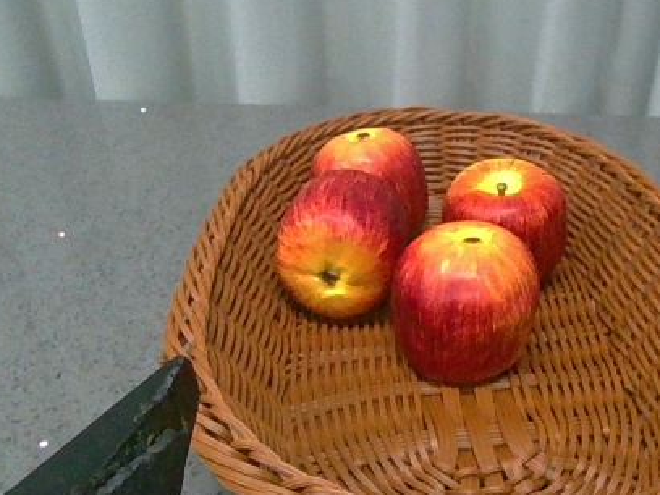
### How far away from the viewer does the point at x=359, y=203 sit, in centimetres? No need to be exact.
31 centimetres

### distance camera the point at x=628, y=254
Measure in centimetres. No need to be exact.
33 centimetres

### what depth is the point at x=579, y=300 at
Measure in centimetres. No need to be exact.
35 centimetres

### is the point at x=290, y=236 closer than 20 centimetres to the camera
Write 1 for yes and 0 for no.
0

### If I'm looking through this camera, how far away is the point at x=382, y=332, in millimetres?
328 millimetres

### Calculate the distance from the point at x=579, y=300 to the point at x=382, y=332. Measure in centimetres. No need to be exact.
11 centimetres

